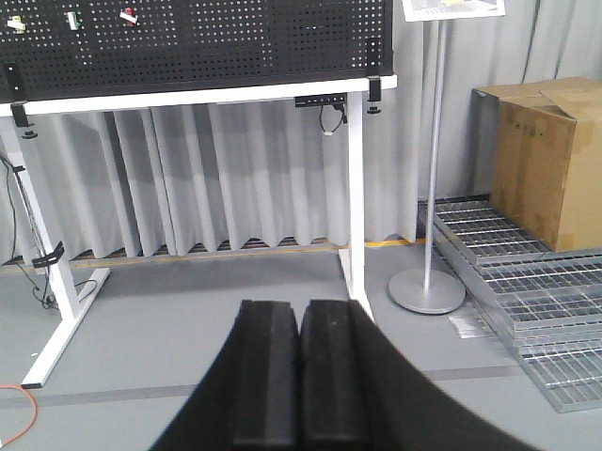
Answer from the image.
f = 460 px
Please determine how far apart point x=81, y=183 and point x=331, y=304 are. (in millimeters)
2109 mm
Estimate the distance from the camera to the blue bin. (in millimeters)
There isn't a blue bin in this view.
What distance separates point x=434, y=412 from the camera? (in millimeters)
74 mm
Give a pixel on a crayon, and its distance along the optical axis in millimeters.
I can't tell, because I don't see any crayon.
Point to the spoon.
No spoon in view, so I can't say.
